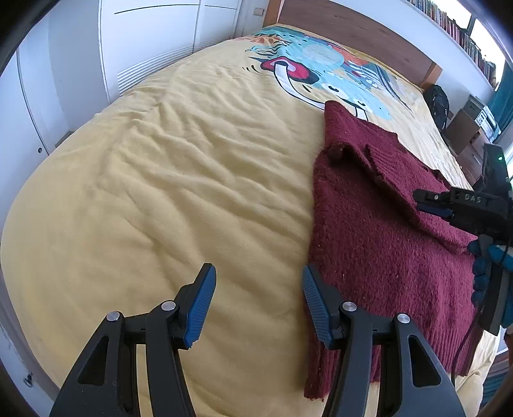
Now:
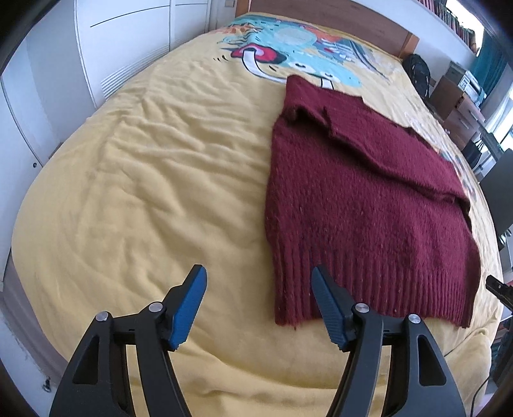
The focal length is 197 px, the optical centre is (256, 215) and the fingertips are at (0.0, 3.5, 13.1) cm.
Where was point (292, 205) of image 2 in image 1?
[335, 272]
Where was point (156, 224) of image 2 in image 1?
[169, 276]
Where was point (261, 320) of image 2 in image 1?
[287, 390]
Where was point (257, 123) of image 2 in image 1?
[296, 158]
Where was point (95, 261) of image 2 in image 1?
[89, 308]
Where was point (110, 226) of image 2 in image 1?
[109, 269]
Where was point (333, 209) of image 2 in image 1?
[372, 275]
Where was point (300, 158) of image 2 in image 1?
[345, 212]
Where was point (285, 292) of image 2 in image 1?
[320, 371]
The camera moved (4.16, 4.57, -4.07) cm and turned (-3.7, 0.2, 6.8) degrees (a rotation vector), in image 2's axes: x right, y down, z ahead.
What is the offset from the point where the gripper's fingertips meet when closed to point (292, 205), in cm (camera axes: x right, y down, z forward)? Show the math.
Match in image 1: (335, 272)
Lens distortion: too large to triangulate
Depth by eye ≈ 21.8 cm
Right of the camera = (x − centre x) × depth ÷ focal length = (292 − 256) × 21.8 ÷ 197 = 4.0 cm
Down from the camera = (y − centre y) × depth ÷ focal length = (205 − 215) × 21.8 ÷ 197 = -1.1 cm
From the fingertips = (right, down, depth) − fingertips = (4.0, -1.1, 21.8) − (0.0, 3.5, 13.1) = (4.0, -4.6, 8.7) cm
If I closed now, would that point be between the fingertips? no
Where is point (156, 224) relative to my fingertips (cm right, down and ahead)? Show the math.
Match in image 1: (169, 276)
Lens distortion: too large to triangulate
Depth by eye ≈ 20.4 cm
Right of the camera ≈ -11.4 cm
Down from the camera ≈ 1.0 cm
From the fingertips = (right, down, depth) − fingertips = (-11.4, 1.0, 20.4) − (0.0, 3.5, 13.1) = (-11.4, -2.5, 7.3) cm
If I closed now, would that point be between the fingertips? no
